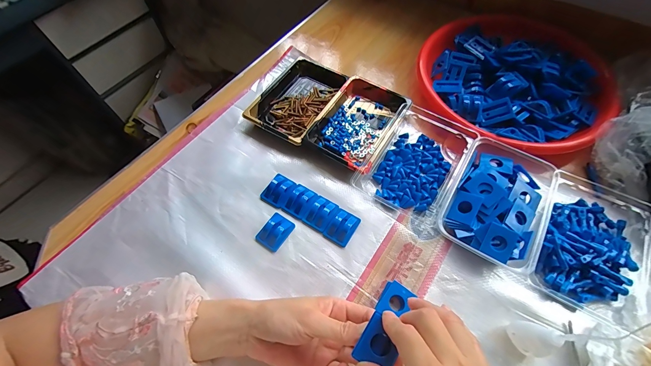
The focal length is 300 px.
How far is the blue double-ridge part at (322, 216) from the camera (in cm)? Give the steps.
Endpoints: (328, 200), (311, 227)
Actual size ~ 4.3 cm
Apparent size = sqrt((328 - 311)**2 + (227 - 200)**2) = 32 px
Distance = focal length * actual size / apparent size = 300 * 4.3 / 32 = 40.3 cm
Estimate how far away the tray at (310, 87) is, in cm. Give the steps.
Endpoints: (318, 64), (269, 132)
Actual size ~ 13.7 cm
Apparent size = sqrt((318 - 269)**2 + (132 - 64)**2) = 84 px
Distance = focal length * actual size / apparent size = 300 * 13.7 / 84 = 48.9 cm
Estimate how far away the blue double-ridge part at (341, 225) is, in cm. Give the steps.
Endpoints: (350, 213), (332, 242)
Actual size ~ 4.4 cm
Apparent size = sqrt((350 - 332)**2 + (242 - 213)**2) = 34 px
Distance = focal length * actual size / apparent size = 300 * 4.4 / 34 = 38.8 cm
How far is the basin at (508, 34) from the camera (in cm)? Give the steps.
Endpoints: (428, 38), (611, 118)
Actual size ~ 32.9 cm
Apparent size = sqrt((611 - 428)**2 + (118 - 38)**2) = 200 px
Distance = focal length * actual size / apparent size = 300 * 32.9 / 200 = 49.4 cm
